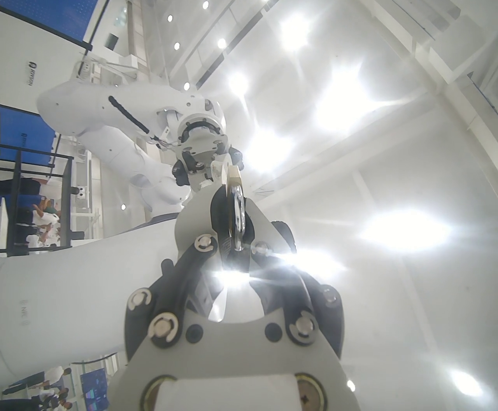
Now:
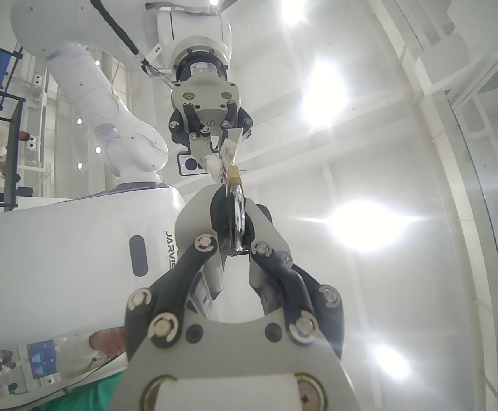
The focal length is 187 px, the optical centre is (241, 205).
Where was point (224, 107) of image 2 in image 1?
[215, 148]
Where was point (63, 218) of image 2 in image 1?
[109, 250]
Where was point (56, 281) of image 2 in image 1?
[104, 302]
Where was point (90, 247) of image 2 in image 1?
[130, 272]
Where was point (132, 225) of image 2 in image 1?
[163, 250]
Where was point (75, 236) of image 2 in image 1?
[118, 263]
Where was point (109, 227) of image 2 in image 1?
[145, 253]
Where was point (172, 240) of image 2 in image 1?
hidden
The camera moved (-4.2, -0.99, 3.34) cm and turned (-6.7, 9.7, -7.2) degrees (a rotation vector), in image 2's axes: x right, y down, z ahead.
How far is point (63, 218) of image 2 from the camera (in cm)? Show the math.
Same point in image 1: (109, 250)
Lens distortion: too large to triangulate
Depth: about 29.4 cm
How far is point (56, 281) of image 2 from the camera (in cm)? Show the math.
Same point in image 1: (104, 302)
Lens distortion: too large to triangulate
Depth: about 26.6 cm
